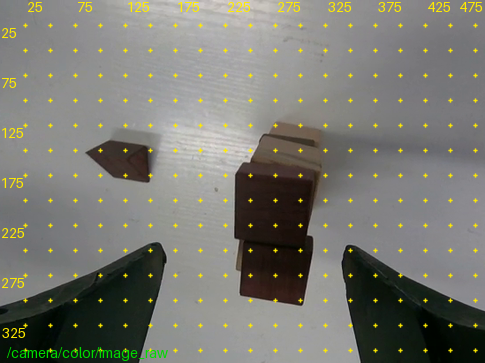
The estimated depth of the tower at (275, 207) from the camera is 0.135 meters.
